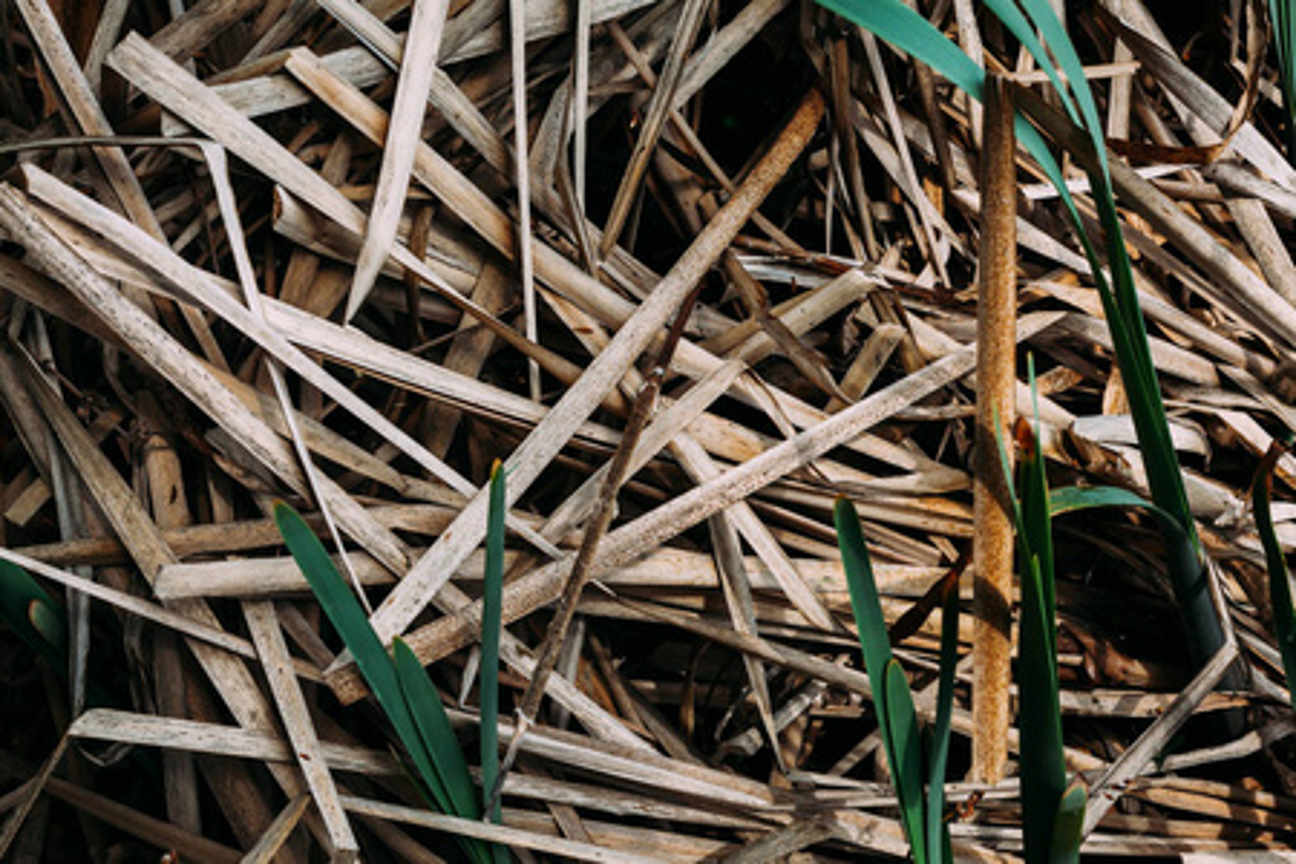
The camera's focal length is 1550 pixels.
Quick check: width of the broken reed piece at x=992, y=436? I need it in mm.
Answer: Best guess: 16 millimeters.
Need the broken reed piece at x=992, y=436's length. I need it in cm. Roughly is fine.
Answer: Roughly 39 centimeters.
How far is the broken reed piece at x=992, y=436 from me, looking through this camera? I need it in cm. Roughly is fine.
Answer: Estimated at 87 centimeters.
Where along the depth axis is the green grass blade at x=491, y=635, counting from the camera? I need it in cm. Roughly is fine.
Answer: Close to 79 centimeters.
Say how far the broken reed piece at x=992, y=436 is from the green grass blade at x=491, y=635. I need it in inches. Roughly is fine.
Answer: I'd say 12 inches.
